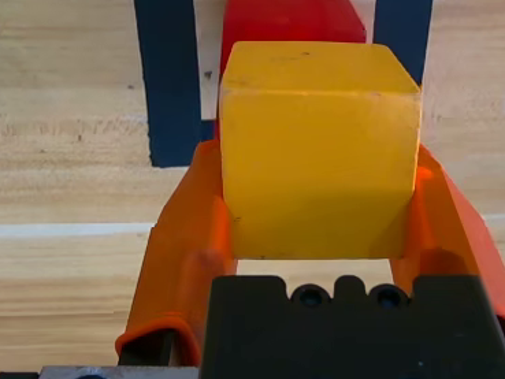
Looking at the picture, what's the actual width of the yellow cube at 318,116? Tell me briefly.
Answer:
The yellow cube at 318,116 is roughly 4.2 centimeters across.
